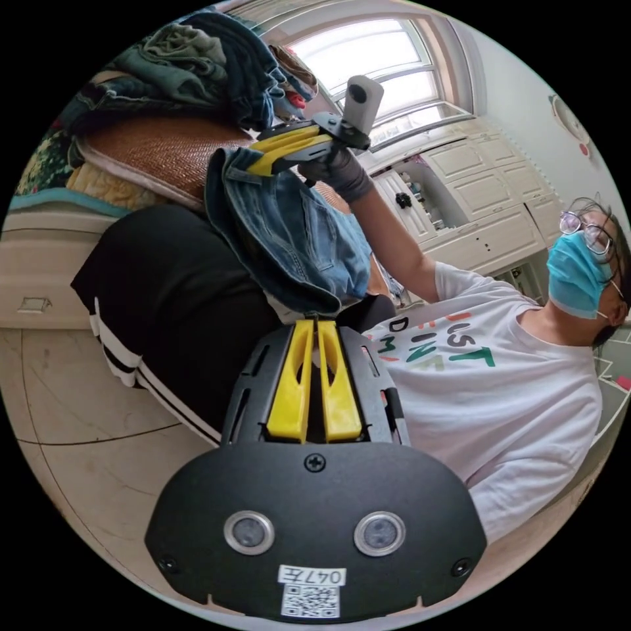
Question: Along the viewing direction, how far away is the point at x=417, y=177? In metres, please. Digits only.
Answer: 2.57

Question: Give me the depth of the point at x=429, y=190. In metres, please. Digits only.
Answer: 2.65

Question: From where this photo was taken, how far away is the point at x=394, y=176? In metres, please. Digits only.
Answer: 2.46

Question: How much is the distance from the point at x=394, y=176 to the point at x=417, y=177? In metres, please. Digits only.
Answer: 0.64

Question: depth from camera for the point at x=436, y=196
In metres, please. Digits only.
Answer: 2.51

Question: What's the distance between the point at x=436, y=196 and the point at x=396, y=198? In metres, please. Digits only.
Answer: 0.97

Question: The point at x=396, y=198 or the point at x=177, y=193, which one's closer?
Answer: point at x=177, y=193

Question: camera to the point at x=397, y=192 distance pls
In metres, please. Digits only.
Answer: 2.46

